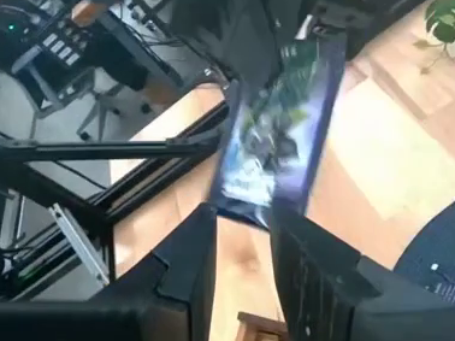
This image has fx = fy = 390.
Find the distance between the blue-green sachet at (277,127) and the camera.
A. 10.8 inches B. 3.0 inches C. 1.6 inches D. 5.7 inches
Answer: D
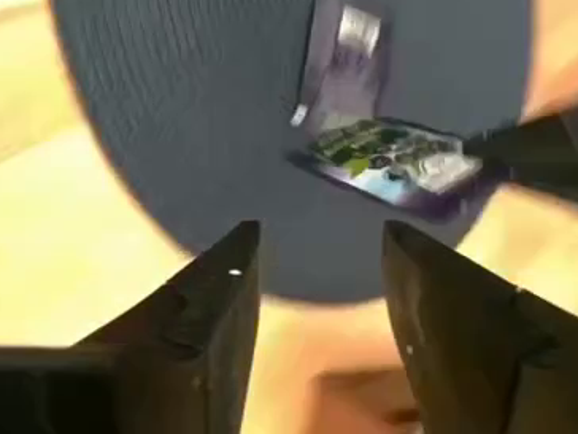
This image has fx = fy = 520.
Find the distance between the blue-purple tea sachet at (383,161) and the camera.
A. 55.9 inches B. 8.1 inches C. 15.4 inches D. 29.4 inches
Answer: B
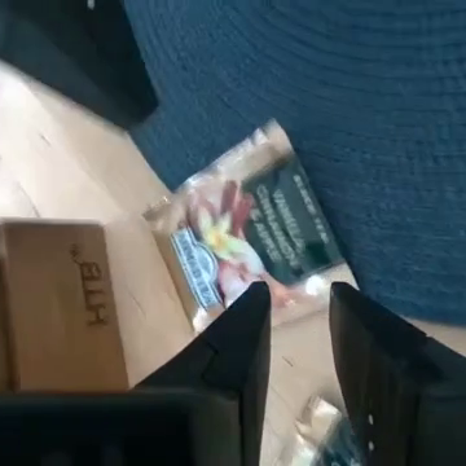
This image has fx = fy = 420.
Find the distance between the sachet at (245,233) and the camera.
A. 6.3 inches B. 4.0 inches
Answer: A
